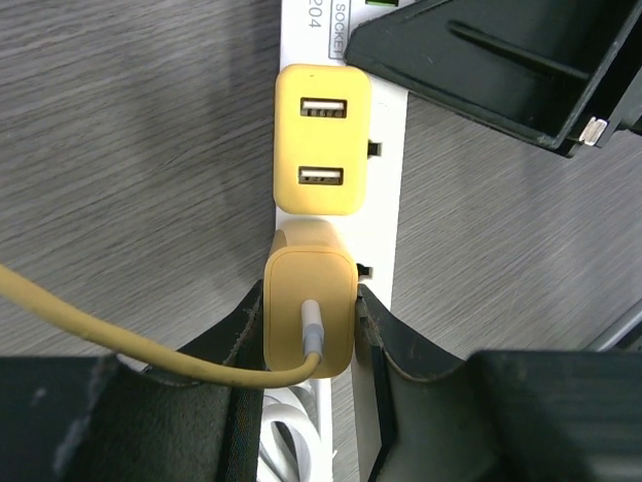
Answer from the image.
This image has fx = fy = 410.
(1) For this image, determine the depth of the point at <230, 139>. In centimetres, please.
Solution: 17.3 centimetres.
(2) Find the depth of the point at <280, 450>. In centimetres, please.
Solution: 19.1 centimetres.
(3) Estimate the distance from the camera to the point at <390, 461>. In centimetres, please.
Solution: 7.9 centimetres.
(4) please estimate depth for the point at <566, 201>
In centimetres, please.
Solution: 29.9 centimetres.
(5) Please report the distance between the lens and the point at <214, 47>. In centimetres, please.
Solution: 16.2 centimetres.
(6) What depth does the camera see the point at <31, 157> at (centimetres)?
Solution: 14.1 centimetres.
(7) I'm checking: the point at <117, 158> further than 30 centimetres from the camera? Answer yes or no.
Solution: No.
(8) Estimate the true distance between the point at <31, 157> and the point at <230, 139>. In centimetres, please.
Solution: 7.3 centimetres.
